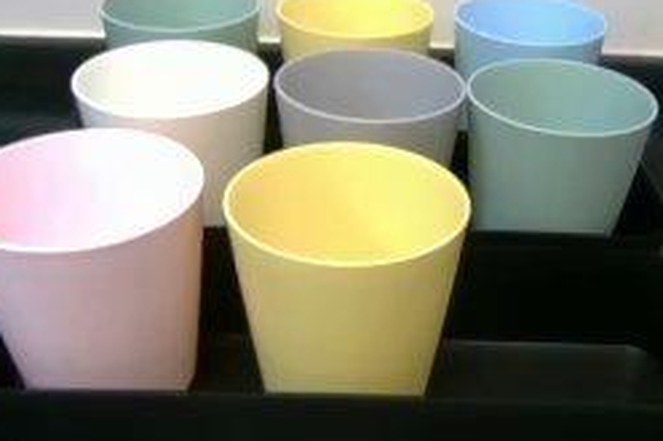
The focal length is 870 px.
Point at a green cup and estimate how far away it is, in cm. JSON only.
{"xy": [560, 193], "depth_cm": 33.4}
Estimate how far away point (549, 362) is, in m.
0.343
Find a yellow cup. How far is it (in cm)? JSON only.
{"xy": [346, 212], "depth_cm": 29.4}
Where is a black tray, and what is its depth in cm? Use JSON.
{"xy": [589, 367], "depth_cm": 34.1}
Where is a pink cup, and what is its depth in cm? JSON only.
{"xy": [73, 207], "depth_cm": 29.7}
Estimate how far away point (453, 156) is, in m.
0.367
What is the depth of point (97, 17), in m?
0.472
